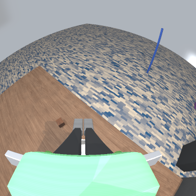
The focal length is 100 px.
Under 200 cm from the camera, the point at (145, 130)? (Y/N)
Y.
Estimate the camera's range to the block at (60, 122). Answer in a sentence.
The distance between the lens and the block at (60, 122) is 38.0 cm.
Estimate the distance from the camera to the point at (110, 48). Answer in a sentence.
The point at (110, 48) appears at a camera distance of 226.5 cm.
What is the depth value of the point at (9, 142)? Answer in a sentence.
The camera's distance to the point at (9, 142) comes out to 30.8 cm.
